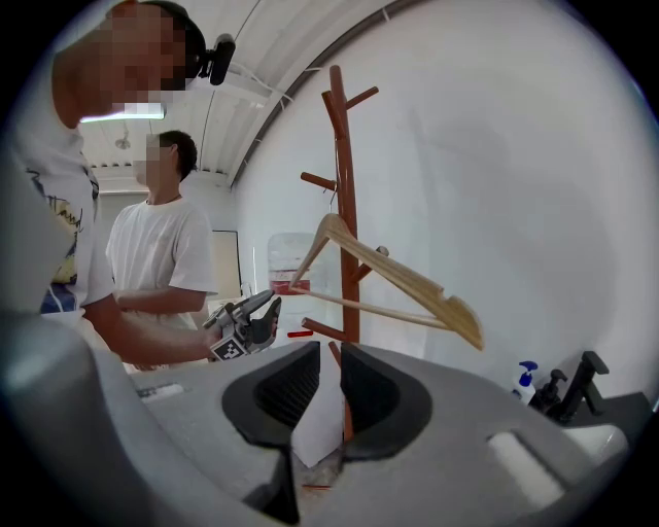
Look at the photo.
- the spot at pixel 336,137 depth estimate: 25.4 centimeters
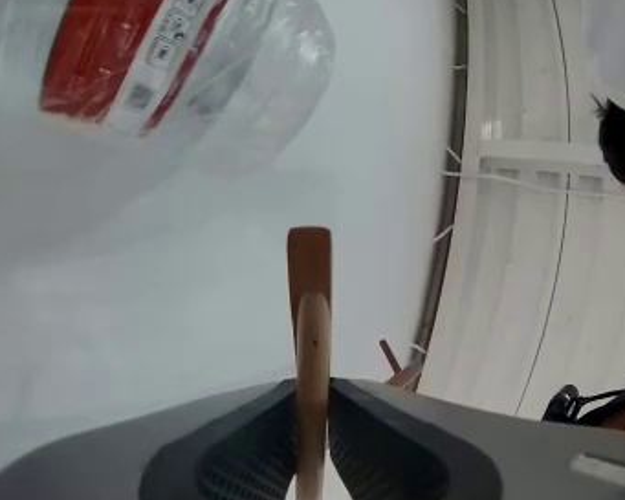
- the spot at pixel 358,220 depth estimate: 83.2 centimeters
